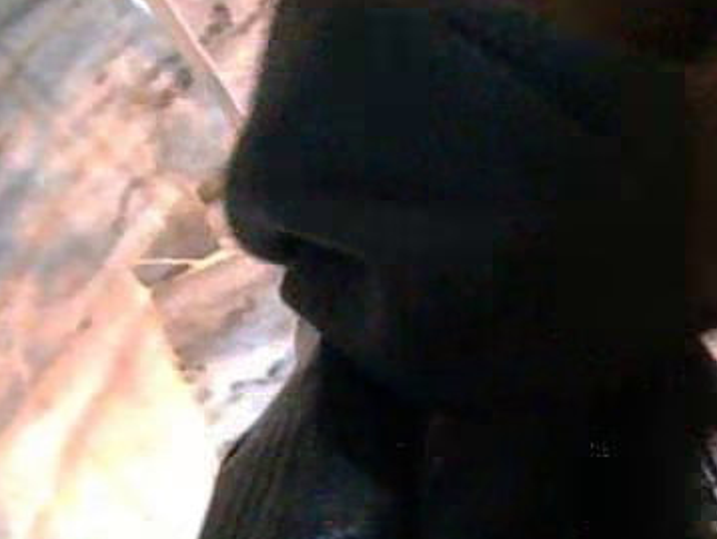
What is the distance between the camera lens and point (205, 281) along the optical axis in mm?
891

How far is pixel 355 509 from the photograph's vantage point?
60 millimetres

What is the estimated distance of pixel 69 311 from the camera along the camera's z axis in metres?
0.879

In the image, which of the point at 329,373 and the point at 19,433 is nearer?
the point at 329,373

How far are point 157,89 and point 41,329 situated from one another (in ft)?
1.067

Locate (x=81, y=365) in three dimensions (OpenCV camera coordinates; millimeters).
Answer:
(-278, 98, 850)

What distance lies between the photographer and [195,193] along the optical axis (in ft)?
3.090

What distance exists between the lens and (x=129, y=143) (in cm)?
97.6

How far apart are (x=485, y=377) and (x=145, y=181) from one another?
36.65 inches

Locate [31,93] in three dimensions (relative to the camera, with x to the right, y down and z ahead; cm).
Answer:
(-39.0, -21.1, 102.0)

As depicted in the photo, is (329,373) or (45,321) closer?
(329,373)

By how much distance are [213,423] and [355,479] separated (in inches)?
30.65

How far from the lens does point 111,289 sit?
0.890 meters

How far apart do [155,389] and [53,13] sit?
0.542 meters

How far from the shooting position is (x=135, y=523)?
0.769m

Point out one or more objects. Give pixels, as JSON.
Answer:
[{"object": "black cloth", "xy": [489, 319]}]

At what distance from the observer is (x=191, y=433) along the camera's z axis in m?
0.811
